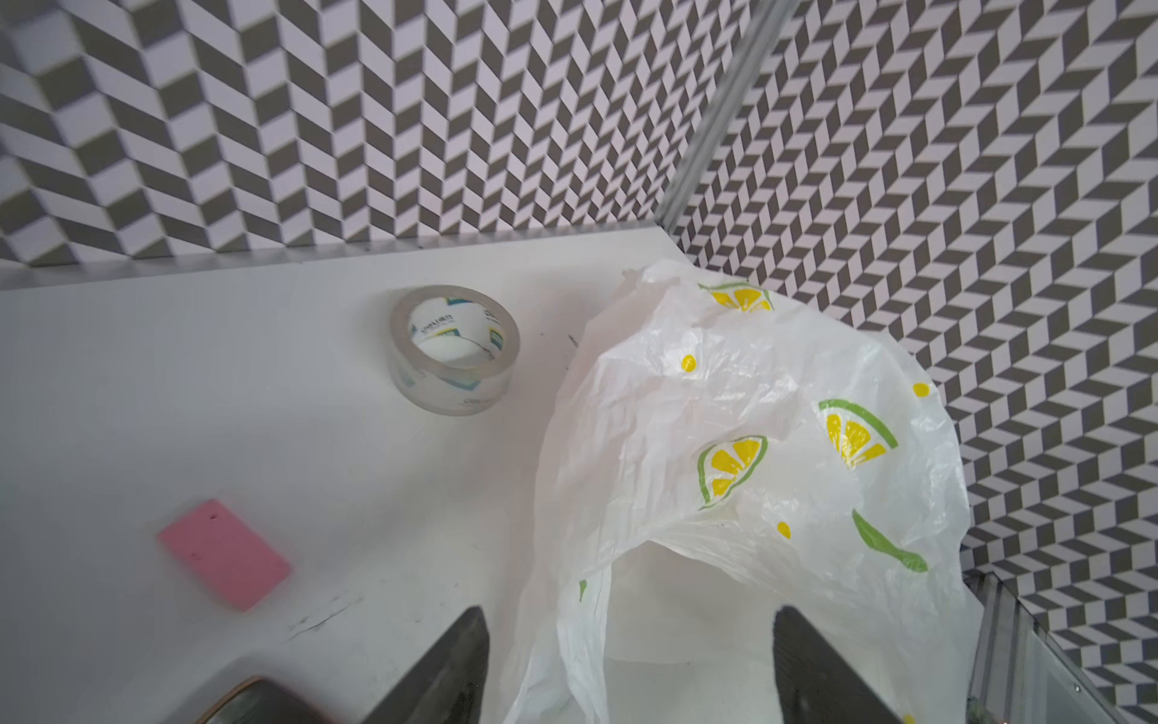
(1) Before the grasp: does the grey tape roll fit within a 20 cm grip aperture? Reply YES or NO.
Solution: YES
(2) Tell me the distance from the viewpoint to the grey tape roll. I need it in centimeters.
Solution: The grey tape roll sits 39.2 cm from the camera.
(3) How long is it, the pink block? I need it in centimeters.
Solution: Lengthwise, the pink block comes in at around 6.3 cm.
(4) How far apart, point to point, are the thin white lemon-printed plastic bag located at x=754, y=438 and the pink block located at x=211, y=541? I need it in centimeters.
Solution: The actual distance between the thin white lemon-printed plastic bag located at x=754, y=438 and the pink block located at x=211, y=541 is close to 34.2 cm.
